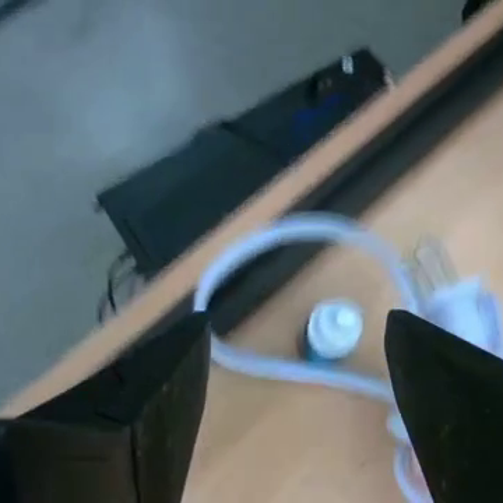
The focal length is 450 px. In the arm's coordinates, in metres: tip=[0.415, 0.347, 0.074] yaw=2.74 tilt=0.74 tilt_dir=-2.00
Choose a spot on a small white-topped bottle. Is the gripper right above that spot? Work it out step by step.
Small white-topped bottle: at (331, 331)
Where the gripper would land: (283, 376)
Error right in the image ≈ 0.015 m
Error up in the image ≈ 0.011 m
Image right, in the arm's axes = (cos(yaw), sin(yaw)) = (cos(2.74), sin(2.74)) = (-0.920, 0.391)
Image up, in the arm's axes = (-sin(yaw), cos(yaw)) = (-0.391, -0.920)
Move = error right × image right + error up × image up = 0.015 × (-0.920, 0.391) + 0.011 × (-0.391, -0.920) = (-0.018, -0.004) m
Target = tip + move = (0.415, 0.347) + (-0.018, -0.004) = (0.397, 0.343) m
Distance to move = √((-0.018)² + (-0.004)²) = 0.018 m
Lined up (within 0.02 m)? 0.018 < 0.02, so yes
